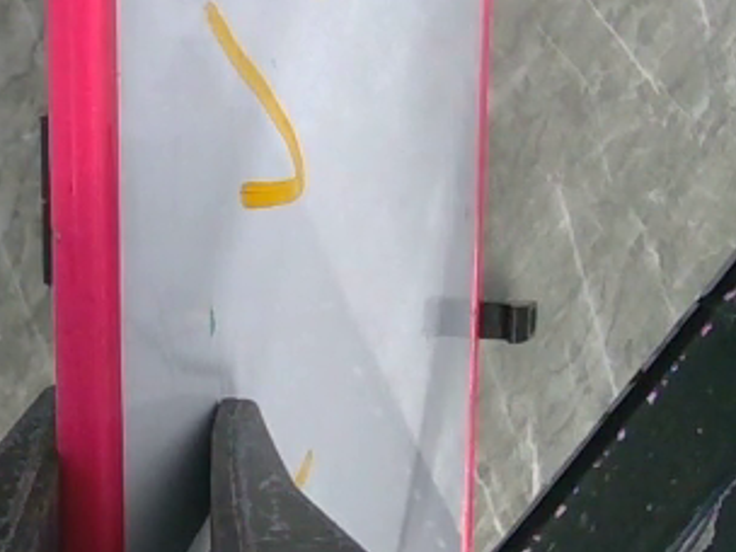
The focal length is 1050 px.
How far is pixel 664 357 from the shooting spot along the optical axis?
1.502ft

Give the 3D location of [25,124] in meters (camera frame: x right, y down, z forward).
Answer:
(-0.106, -0.047, 0.311)

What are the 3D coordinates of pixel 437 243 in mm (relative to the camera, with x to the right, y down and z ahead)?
(18, -9, 300)

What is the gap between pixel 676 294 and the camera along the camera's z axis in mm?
455

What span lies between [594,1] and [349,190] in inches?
9.57

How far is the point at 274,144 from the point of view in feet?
0.53

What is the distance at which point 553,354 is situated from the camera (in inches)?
16.75

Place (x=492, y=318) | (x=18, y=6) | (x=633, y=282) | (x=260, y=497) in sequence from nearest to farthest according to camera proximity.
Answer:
(x=260, y=497), (x=18, y=6), (x=492, y=318), (x=633, y=282)

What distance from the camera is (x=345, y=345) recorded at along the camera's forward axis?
21.0cm

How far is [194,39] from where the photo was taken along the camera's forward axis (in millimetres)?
130

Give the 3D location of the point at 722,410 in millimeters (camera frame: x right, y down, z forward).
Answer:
(147, 57, 469)

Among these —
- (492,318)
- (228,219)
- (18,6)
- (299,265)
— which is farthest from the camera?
(492,318)

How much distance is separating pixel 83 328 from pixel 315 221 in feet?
0.27

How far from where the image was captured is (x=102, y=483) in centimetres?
11.1

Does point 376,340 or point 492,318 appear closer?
point 376,340

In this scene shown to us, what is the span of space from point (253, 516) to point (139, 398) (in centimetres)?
2.7

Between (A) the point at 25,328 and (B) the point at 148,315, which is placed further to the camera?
(A) the point at 25,328

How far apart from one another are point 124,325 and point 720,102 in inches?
15.29

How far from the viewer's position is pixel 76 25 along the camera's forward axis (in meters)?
0.10

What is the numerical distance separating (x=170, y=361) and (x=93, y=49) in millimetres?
40

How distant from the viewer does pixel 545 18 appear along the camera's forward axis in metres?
0.41

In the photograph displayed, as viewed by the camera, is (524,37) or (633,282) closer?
(524,37)

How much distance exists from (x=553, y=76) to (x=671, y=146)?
0.07m
